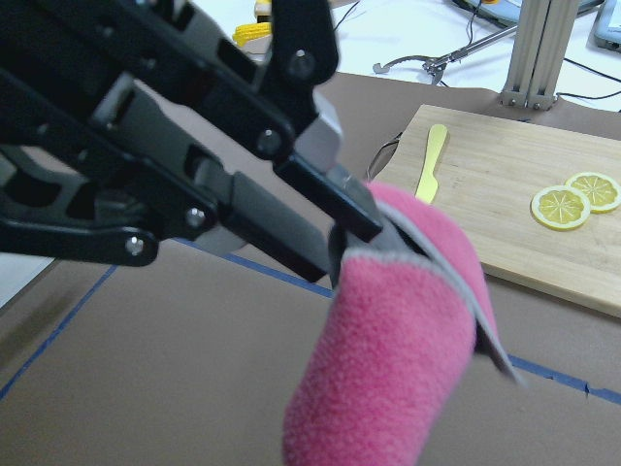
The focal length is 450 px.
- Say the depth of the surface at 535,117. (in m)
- 0.614 m.
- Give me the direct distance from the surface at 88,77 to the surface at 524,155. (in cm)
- 55.7 cm.
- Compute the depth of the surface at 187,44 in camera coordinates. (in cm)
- 10.1 cm.
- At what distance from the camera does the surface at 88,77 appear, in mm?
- 101 mm.
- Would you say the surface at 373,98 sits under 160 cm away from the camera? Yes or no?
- Yes.
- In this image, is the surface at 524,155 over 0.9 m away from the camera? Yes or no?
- No.
